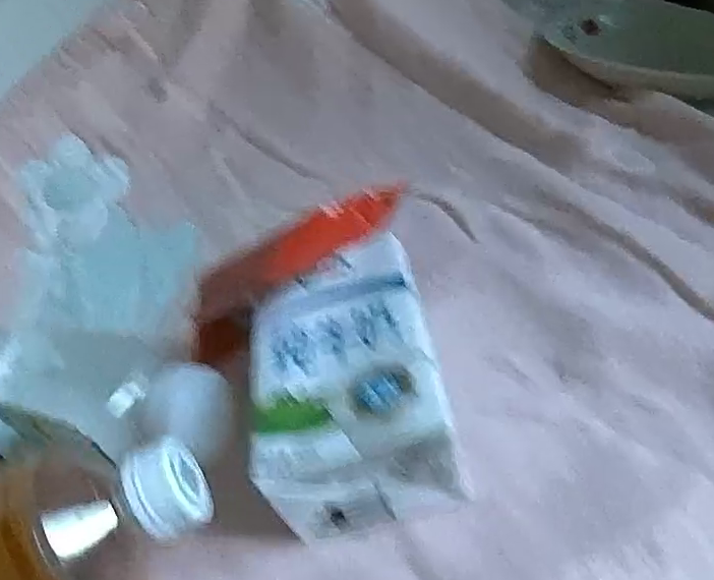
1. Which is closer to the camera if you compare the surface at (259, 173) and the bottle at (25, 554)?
The bottle at (25, 554) is nearer.
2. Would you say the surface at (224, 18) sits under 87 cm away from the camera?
yes
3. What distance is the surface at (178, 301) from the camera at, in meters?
Looks like 0.361 m.
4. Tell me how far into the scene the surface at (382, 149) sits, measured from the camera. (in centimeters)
About 40.6 cm.
